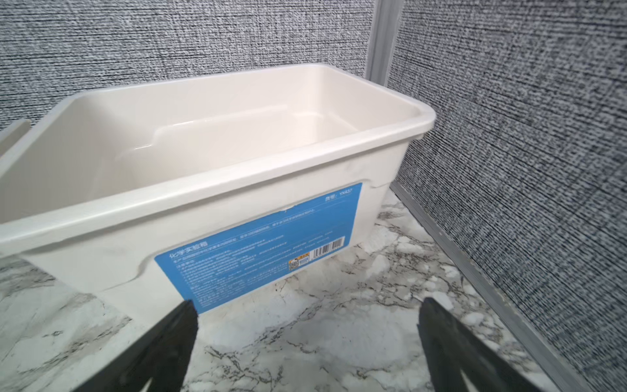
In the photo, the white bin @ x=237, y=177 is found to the left of the gripper.
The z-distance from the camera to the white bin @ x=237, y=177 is 0.130 m.
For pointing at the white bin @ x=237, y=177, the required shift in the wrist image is up.
